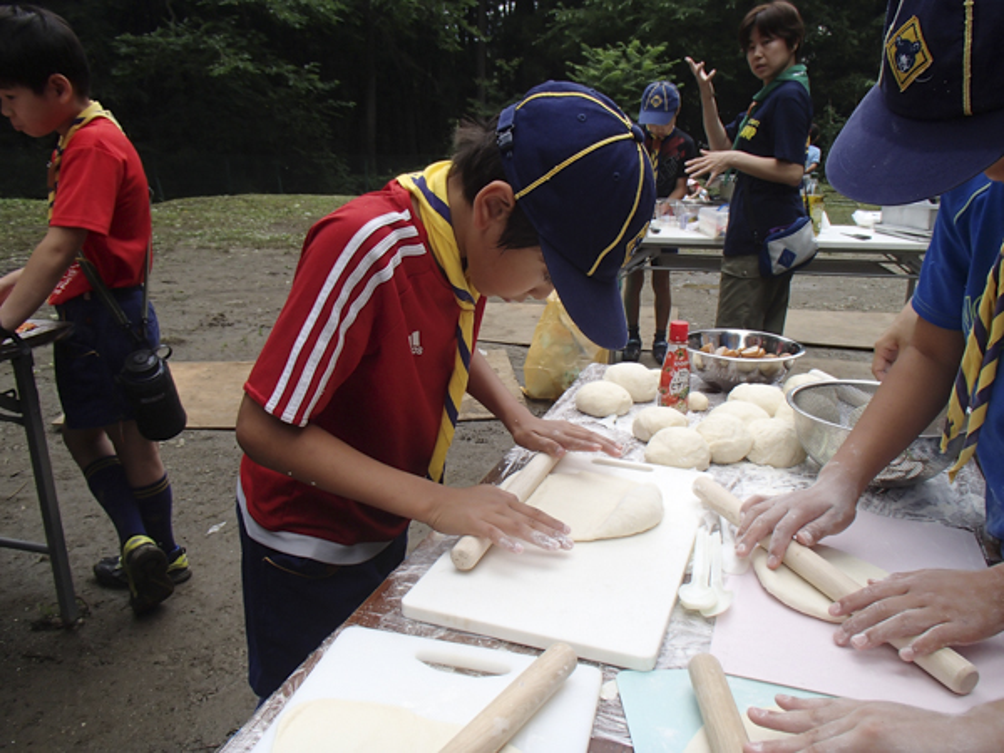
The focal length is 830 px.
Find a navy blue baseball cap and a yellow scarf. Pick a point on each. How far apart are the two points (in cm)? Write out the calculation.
Navy blue baseball cap: at (579, 196), depth ≈ 73.7 cm
Yellow scarf: at (464, 293), depth ≈ 86.1 cm
Offset across the image ≈ 13.1 cm
Depth offset = 86.1 − 73.7 = 12.4 cm
Total distance = √(offset across the image² + depth offset²) = √(13.1² + 12.4²) = 18.0 cm
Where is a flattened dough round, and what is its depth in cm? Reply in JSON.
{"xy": [599, 504], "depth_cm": 89.8}
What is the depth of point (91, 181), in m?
1.289
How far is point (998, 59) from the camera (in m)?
0.593
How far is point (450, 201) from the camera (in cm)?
83.0
